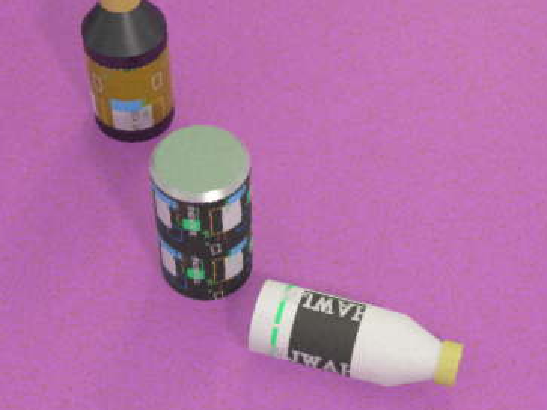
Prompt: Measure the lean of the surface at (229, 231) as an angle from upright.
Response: 0°

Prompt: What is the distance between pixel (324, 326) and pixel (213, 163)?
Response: 13.0 centimeters

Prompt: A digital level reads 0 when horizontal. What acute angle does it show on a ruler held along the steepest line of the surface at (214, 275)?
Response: 90°

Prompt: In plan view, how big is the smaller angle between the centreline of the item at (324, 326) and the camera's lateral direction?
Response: 17°

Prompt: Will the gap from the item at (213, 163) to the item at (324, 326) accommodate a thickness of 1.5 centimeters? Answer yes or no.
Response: yes

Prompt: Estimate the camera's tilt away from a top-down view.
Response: 38°

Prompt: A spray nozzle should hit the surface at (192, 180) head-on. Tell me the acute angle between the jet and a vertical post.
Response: 0°

